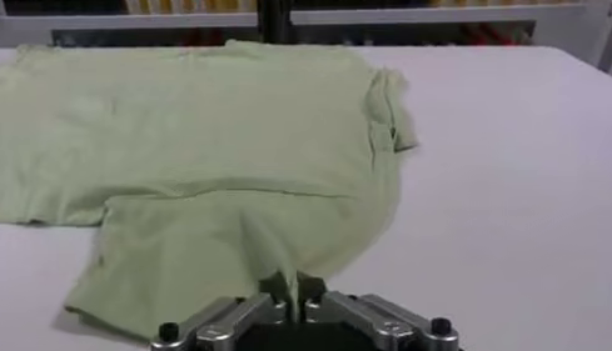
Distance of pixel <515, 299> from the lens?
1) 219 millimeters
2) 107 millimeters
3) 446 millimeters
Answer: 1
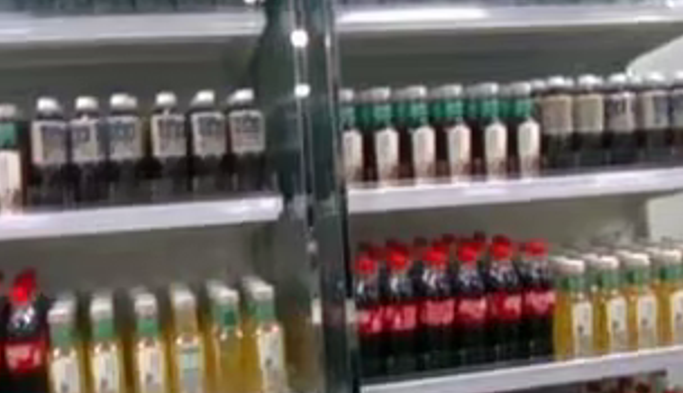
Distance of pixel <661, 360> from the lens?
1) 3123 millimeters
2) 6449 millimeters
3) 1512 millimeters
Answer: 3
